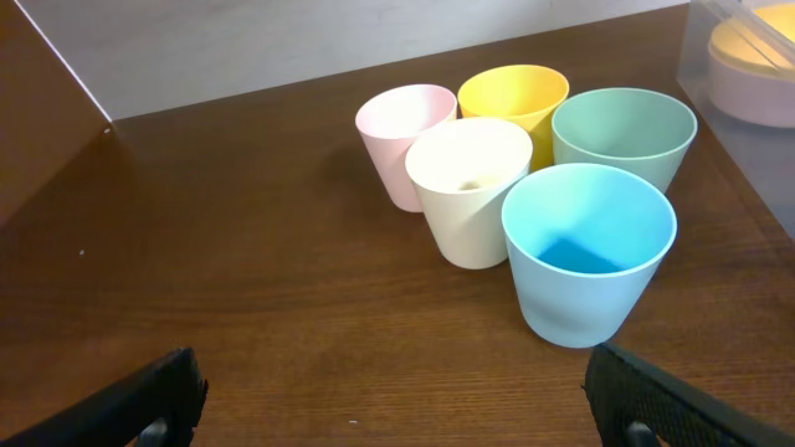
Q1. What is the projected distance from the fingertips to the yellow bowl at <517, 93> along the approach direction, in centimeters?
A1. around 26.4 cm

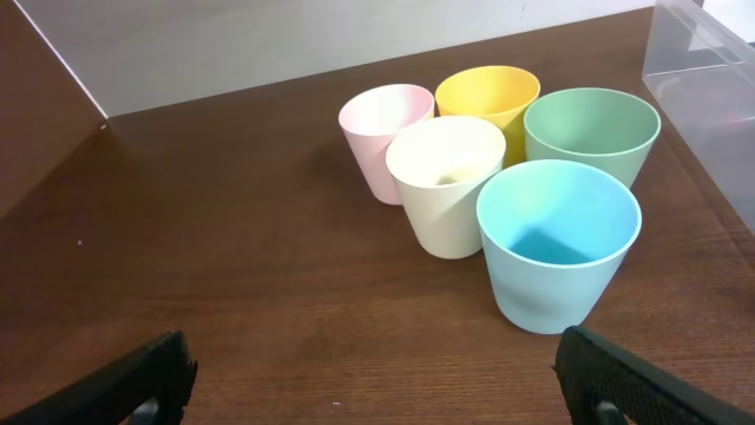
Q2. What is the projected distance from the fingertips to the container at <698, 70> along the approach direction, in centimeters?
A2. around 24.3 cm

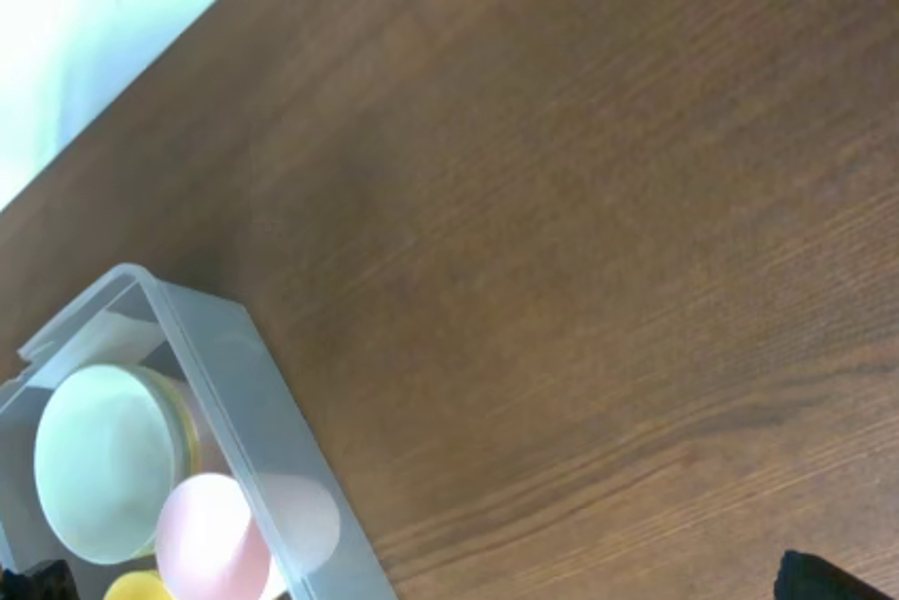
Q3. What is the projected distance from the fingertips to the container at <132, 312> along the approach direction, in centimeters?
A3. around 31.4 cm

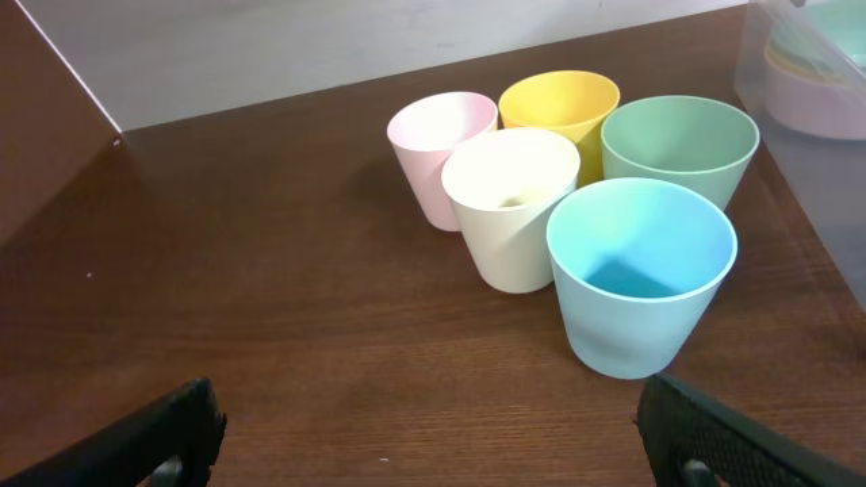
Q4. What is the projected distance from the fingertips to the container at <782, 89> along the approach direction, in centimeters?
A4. around 24.6 cm

